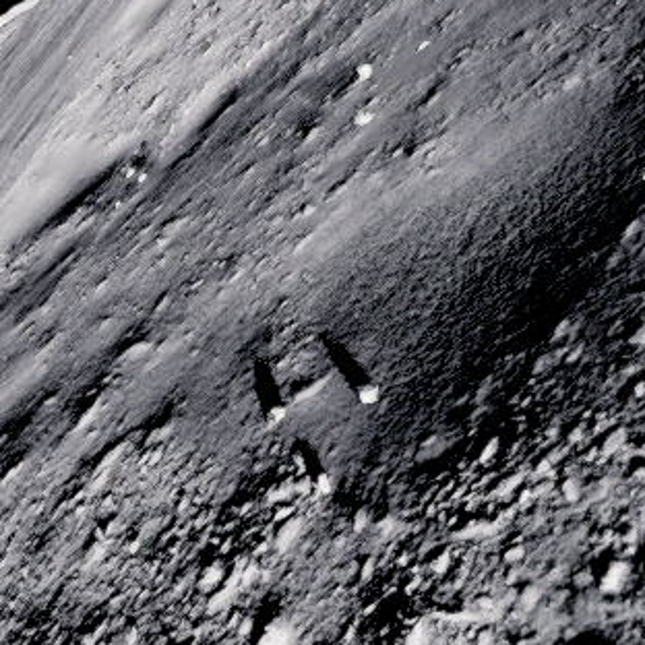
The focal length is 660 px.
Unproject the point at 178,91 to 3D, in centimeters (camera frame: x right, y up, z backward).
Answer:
(-104, 166, -451)

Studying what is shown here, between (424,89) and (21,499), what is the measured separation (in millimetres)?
1805

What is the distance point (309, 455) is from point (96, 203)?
348cm

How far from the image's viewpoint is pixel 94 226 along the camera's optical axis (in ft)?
13.1

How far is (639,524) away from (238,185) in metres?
2.11

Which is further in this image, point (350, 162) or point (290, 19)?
point (290, 19)

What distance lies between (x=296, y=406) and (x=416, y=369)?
288 millimetres

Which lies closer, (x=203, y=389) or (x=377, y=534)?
(x=377, y=534)

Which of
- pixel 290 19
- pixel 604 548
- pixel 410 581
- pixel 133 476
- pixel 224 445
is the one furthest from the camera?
pixel 290 19

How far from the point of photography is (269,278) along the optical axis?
1911mm

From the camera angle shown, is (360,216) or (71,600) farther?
(360,216)

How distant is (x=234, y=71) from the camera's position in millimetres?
4160

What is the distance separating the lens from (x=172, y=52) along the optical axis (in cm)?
504

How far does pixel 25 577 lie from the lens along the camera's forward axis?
1730 mm

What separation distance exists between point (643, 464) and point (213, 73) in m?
4.08

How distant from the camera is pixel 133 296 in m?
2.58

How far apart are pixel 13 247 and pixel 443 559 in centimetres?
453

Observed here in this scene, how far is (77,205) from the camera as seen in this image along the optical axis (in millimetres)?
4413

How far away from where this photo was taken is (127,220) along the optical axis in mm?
3529

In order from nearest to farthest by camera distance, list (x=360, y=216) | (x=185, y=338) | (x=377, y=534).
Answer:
1. (x=377, y=534)
2. (x=360, y=216)
3. (x=185, y=338)

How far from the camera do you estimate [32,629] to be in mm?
1579

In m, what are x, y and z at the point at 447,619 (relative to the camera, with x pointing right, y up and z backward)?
(0.15, -0.39, -0.95)

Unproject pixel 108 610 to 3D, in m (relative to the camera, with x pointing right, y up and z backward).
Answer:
(-0.46, -0.61, -1.43)
